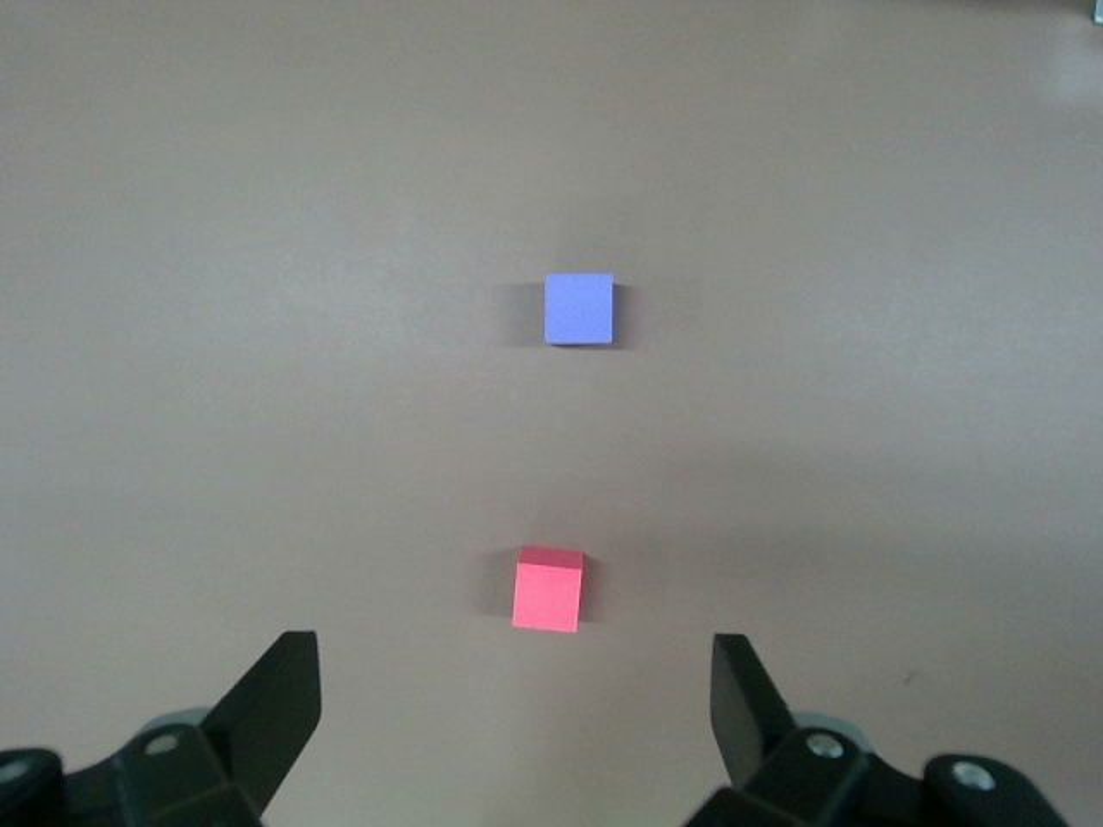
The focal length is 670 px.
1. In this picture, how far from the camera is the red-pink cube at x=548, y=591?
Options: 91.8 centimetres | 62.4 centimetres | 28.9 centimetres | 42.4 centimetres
62.4 centimetres
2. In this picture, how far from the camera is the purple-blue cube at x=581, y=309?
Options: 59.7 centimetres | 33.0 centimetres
59.7 centimetres
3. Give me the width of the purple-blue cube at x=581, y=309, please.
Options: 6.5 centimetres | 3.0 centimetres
6.5 centimetres
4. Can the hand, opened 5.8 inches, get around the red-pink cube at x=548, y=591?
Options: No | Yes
Yes
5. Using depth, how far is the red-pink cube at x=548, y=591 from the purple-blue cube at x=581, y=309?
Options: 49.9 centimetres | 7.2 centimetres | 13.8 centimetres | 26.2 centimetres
26.2 centimetres
